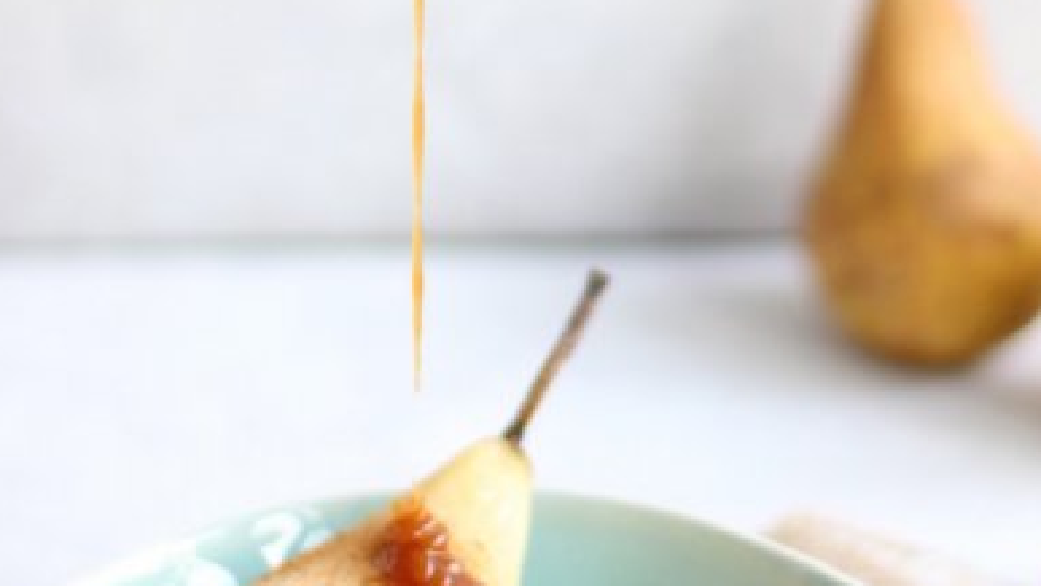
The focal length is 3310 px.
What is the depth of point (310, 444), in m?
0.77
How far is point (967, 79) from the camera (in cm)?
82.8
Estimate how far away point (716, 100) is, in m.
0.92
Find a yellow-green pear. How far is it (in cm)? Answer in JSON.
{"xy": [929, 176], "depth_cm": 81.1}
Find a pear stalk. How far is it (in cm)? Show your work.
Location: (558, 356)
Edge pixels: (509, 442), (603, 272)
Size in pixels = sqrt((603 - 509)**2 + (442 - 272)**2) = 194 px
Real size ~ 3.6 cm
Depth = focal length * real size / size in pixels = 3310 * 3.6 / 194 = 61.4 cm
